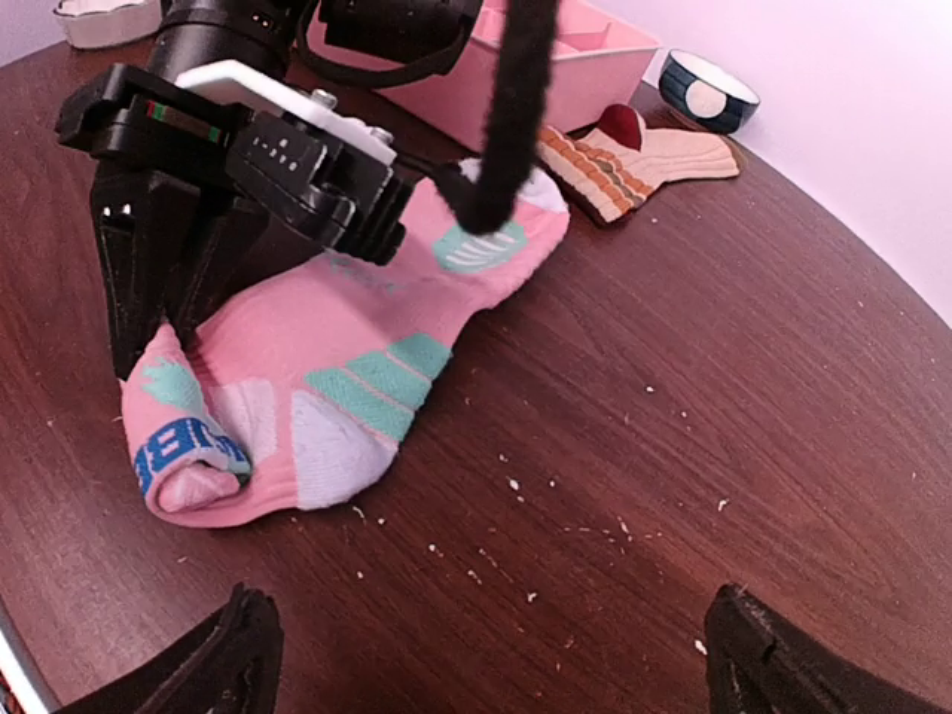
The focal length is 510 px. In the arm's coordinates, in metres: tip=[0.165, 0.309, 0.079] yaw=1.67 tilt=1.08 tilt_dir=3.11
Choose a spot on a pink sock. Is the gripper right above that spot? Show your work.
Pink sock: pixel (350, 357)
Going straight down, the gripper lands at: (440, 647)
Gap right in the picture ~ -0.040 m
Gap up in the picture ~ 0.099 m
Picture right, in the arm's axes = (cos(yaw), sin(yaw)) = (cos(1.67), sin(1.67)) = (-0.099, 0.995)
Picture up, in the arm's axes = (-sin(yaw), cos(yaw)) = (-0.995, -0.099)
Move = gap right * picture right + gap up * picture up = -0.040 * (-0.099, 0.995) + 0.099 * (-0.995, -0.099) = (-0.095, -0.050) m
Goal = tip + move = (0.165, 0.309) + (-0.095, -0.050) = (0.070, 0.259) m
Distance to move = sqrt((-0.095)**2 + (-0.050)**2) = 0.107 m
Lined up (within 0.02 m)? 0.107 >= 0.02, so no
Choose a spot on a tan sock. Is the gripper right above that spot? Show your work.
Tan sock: pixel (640, 161)
Going straight down, the gripper lands at: (440, 647)
Gap right in the picture ~ 0.147 m
Gap up in the picture ~ 0.336 m
Picture right, in the arm's axes = (cos(yaw), sin(yaw)) = (cos(1.67), sin(1.67)) = (-0.099, 0.995)
Picture up, in the arm's axes = (-sin(yaw), cos(yaw)) = (-0.995, -0.099)
Move = gap right * picture right + gap up * picture up = 0.147 * (-0.099, 0.995) + 0.336 * (-0.995, -0.099) = (-0.349, 0.113) m
Goal = tip + move = (0.165, 0.309) + (-0.349, 0.113) = (-0.184, 0.422) m
Distance to move = sqrt((-0.349)**2 + 0.113**2) = 0.367 m
Lined up (within 0.02 m)? 0.367 >= 0.02, so no
